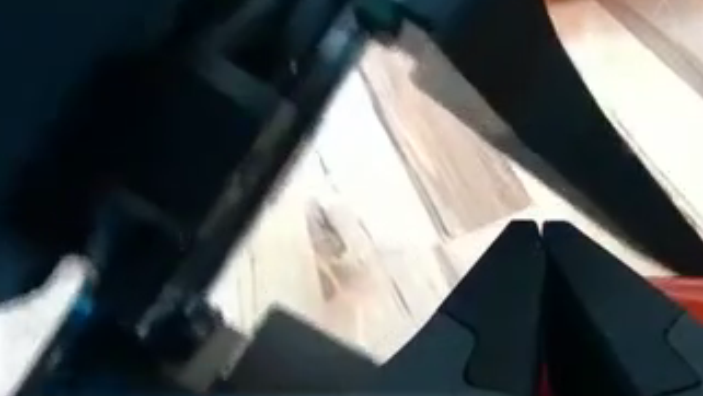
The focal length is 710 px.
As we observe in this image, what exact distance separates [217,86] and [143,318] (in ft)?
0.121

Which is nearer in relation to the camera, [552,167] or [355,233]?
[552,167]

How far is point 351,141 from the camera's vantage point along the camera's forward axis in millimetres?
340

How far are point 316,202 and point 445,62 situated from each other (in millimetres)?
215

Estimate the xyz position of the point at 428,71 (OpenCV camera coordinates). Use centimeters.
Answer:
(1.3, -2.2, 12.2)

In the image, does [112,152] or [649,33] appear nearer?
[112,152]

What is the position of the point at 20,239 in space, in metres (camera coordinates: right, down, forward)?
(-0.041, 0.005, 0.099)

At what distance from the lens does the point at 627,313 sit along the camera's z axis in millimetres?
72

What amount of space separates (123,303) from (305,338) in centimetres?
3.8

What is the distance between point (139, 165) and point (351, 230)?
0.648ft

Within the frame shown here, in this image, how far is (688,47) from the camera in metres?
0.308

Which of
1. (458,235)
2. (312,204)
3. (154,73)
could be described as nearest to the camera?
(154,73)

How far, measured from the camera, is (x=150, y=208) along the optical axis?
106 mm

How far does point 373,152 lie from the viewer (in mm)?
329

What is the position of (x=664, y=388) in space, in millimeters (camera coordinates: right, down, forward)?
(26, 16, 58)

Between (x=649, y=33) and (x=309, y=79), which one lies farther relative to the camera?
(x=649, y=33)

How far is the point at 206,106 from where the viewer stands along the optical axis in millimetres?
101

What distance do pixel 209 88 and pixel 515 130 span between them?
1.83 inches

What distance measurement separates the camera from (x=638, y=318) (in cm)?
7.1

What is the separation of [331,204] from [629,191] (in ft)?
0.672

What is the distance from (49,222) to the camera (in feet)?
0.332

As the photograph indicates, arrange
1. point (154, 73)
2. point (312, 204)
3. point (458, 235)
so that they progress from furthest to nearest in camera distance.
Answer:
point (312, 204) → point (458, 235) → point (154, 73)

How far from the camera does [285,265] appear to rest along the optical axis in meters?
0.295
